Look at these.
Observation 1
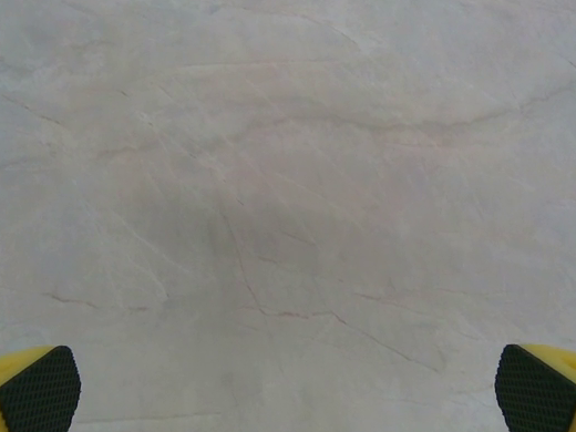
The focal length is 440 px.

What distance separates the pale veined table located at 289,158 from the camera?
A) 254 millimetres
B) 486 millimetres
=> A) 254 millimetres
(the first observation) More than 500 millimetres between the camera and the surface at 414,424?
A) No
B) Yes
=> A) No
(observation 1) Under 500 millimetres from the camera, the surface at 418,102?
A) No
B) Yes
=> B) Yes
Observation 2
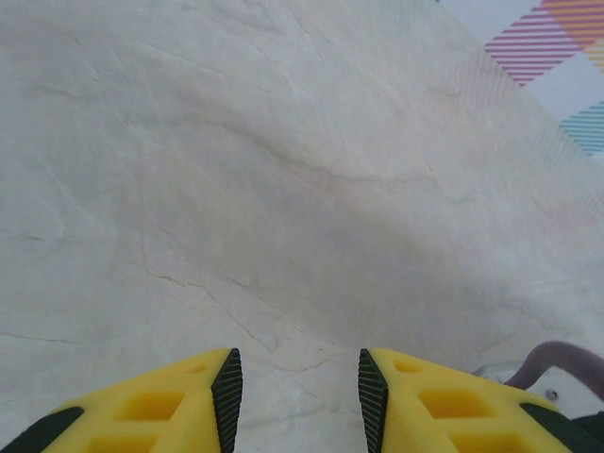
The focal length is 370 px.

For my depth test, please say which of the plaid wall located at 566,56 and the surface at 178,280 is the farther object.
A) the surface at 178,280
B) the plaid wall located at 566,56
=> B) the plaid wall located at 566,56
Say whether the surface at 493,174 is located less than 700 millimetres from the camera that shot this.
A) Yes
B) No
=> A) Yes
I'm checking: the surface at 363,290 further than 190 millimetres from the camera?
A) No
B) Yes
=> B) Yes
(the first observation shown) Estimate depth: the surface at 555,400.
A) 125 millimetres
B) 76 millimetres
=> B) 76 millimetres
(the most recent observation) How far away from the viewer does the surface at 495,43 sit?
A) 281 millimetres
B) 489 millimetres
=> B) 489 millimetres
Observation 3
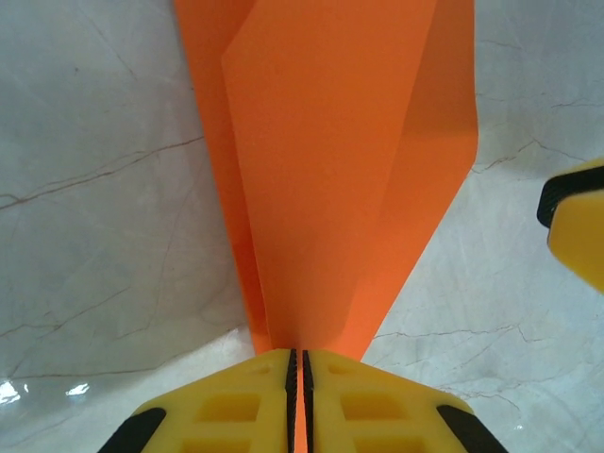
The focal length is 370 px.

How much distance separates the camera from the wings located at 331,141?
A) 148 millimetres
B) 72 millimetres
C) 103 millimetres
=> C) 103 millimetres
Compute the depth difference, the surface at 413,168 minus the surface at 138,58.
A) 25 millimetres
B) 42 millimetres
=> B) 42 millimetres
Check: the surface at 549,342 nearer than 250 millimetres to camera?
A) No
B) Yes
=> B) Yes
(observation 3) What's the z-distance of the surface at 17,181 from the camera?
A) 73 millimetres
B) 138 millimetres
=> A) 73 millimetres
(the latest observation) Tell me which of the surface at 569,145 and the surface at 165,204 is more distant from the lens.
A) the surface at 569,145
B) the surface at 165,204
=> A) the surface at 569,145
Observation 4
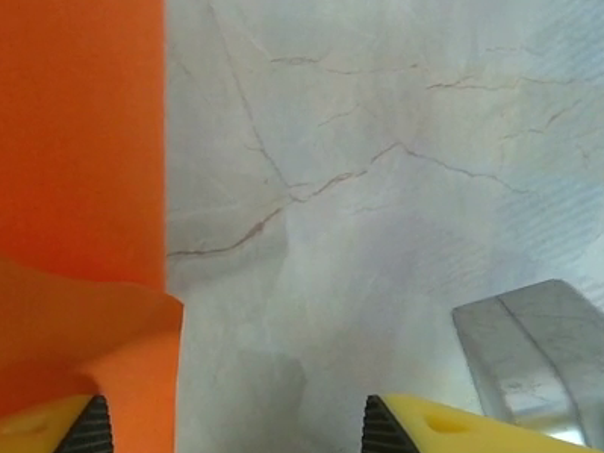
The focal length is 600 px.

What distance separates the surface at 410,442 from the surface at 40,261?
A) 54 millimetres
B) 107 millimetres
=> A) 54 millimetres
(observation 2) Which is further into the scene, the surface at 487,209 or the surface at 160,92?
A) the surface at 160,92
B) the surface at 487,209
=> B) the surface at 487,209
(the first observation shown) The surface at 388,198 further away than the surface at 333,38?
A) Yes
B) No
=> B) No
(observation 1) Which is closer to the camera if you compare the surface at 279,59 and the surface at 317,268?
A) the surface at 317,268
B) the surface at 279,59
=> A) the surface at 317,268
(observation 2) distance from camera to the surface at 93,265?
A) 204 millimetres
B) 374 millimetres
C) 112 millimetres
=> A) 204 millimetres
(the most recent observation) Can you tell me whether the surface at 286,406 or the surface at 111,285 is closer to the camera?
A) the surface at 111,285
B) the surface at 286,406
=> A) the surface at 111,285
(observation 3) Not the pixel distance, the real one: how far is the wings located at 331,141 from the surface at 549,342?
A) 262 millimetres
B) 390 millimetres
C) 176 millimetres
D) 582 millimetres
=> C) 176 millimetres
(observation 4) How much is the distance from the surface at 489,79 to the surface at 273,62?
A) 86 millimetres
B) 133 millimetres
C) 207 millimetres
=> A) 86 millimetres
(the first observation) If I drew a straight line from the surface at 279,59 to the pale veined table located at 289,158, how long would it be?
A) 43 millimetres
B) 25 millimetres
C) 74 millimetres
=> C) 74 millimetres
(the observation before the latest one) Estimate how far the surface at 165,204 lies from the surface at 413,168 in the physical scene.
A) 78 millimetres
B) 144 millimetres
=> A) 78 millimetres
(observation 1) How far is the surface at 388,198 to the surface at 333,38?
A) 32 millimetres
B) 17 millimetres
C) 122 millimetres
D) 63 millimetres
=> C) 122 millimetres
